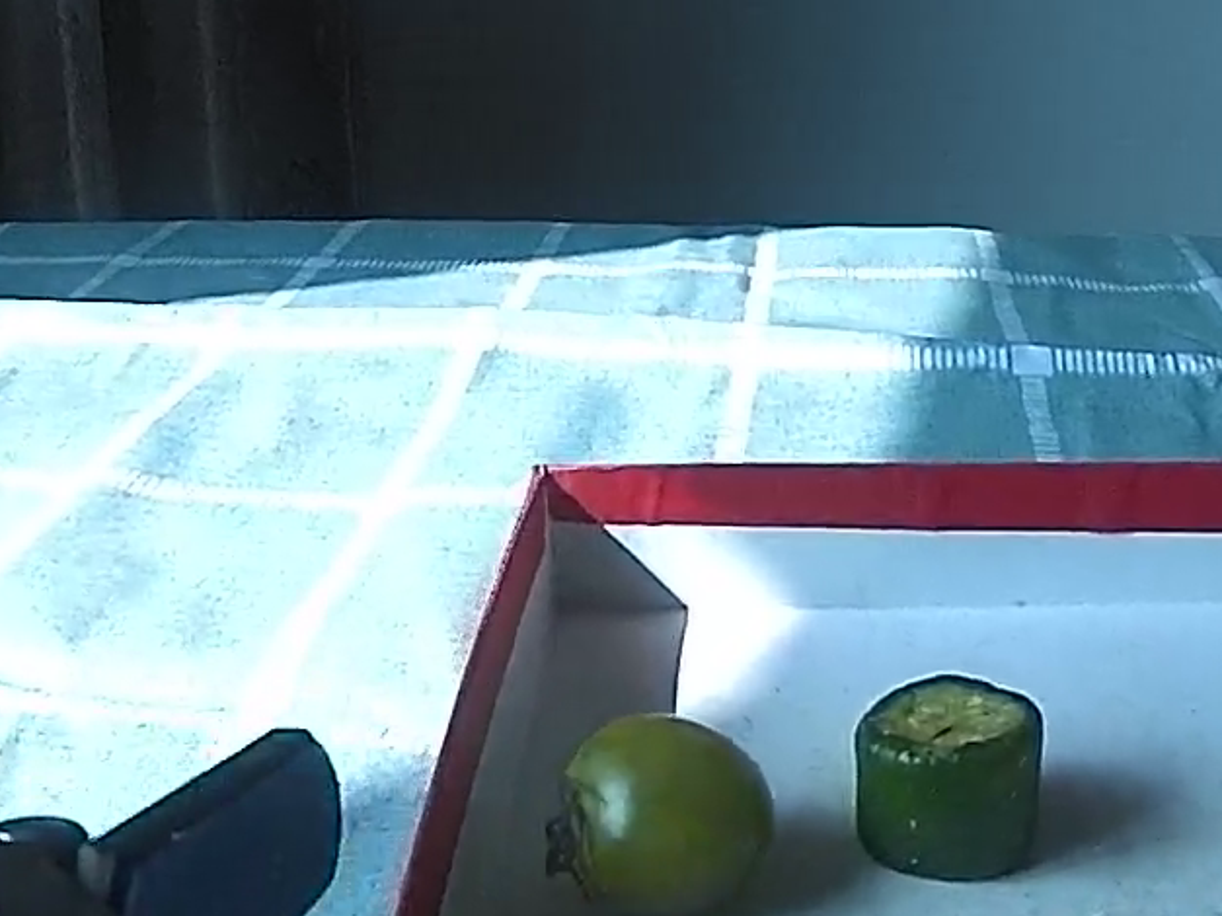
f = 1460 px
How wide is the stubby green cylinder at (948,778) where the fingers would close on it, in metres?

0.032 m wide.

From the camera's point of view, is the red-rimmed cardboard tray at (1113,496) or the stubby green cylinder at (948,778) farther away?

The farther one is the red-rimmed cardboard tray.

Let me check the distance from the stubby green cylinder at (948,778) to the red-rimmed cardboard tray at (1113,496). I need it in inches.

It comes to 4.5 in.

